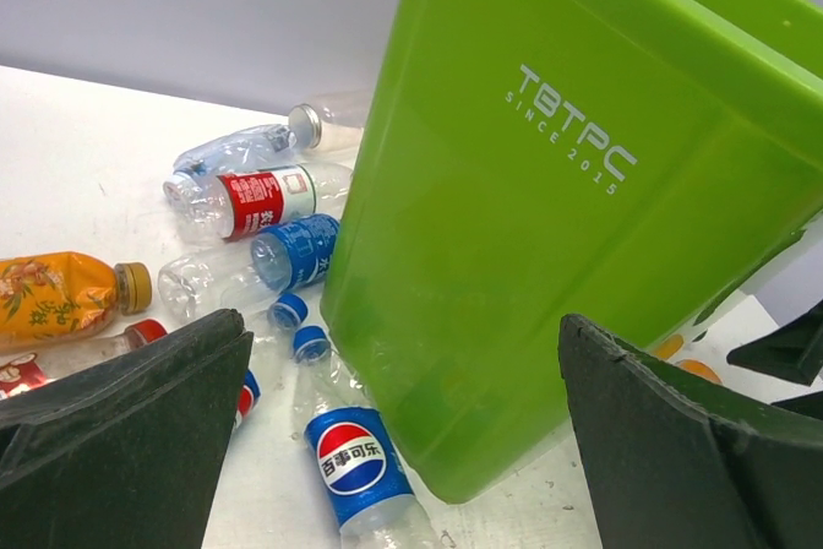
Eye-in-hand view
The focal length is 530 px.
> Would a gripper nudging the orange bottle located at (52,297) straight to the image's closest side edge push it left or right?
left
> In a horizontally mirrored copy of this shot, the slanting bottle located at (52,364) sits on which side of the Pepsi bottle located at (380,512), right or left?
right
> If I stand where the camera is, which way do I move my hand to go from the orange bottle located at (52,297) to the Pepsi bottle located at (380,512), left or right?
right
> Splitting the image down the middle and listing items per half, on which half's list, right or left, does the slanting bottle located at (52,364) appear?
left
